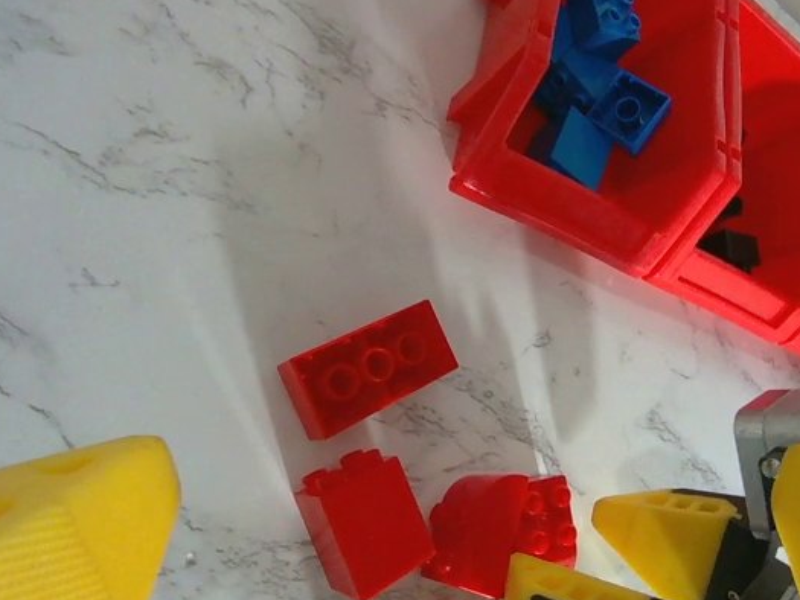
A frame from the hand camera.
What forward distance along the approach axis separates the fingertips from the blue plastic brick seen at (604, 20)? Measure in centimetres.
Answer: 27.0 centimetres in the pointing direction.
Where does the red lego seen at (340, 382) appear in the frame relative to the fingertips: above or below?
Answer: The red lego seen at (340, 382) appears above the fingertips in the frame.
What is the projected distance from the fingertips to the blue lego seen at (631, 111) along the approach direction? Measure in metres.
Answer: 0.257 metres from the fingertips.
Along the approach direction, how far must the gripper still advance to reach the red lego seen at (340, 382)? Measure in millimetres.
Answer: Roughly 106 millimetres.
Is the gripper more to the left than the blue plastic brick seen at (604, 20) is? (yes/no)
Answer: Yes.
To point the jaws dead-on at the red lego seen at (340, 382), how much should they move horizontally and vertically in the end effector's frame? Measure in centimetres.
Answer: The gripper should go 5.0 centimetres left and 6.8 centimetres down.
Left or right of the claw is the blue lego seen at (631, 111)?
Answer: Should be right.
